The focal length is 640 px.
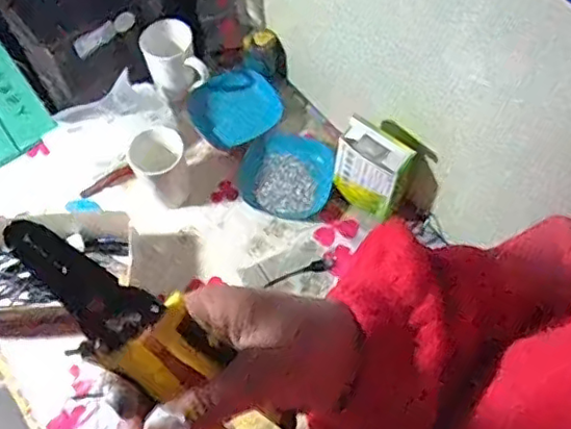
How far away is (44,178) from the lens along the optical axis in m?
0.985

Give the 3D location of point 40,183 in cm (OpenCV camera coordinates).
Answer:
(-38.1, -4.8, 98.2)

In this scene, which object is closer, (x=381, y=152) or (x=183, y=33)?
(x=381, y=152)

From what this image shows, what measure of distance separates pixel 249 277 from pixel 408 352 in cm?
63.5

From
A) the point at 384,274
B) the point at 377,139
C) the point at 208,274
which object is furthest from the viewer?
the point at 208,274

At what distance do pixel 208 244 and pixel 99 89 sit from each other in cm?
31.7

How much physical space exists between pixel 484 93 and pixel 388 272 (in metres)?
0.532

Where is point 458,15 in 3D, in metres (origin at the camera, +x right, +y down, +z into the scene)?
(0.190, -0.219, 0.721)

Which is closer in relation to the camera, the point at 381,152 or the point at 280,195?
the point at 381,152

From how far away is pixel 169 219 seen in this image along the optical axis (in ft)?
3.198

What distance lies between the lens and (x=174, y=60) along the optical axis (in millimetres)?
987

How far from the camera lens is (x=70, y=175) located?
959mm

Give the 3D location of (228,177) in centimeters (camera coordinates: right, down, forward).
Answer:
(-8.9, -5.7, 99.8)

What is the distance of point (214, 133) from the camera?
1020 mm

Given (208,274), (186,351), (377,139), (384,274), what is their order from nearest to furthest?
(186,351), (384,274), (377,139), (208,274)

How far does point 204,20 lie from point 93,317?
0.787 metres

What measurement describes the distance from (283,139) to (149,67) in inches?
9.30

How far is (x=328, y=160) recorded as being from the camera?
38.99 inches

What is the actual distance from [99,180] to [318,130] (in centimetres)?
34.7

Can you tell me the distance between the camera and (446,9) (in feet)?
2.375

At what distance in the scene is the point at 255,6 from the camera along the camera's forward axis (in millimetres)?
1011

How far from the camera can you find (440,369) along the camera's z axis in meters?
0.300

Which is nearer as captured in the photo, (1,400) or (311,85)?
(1,400)
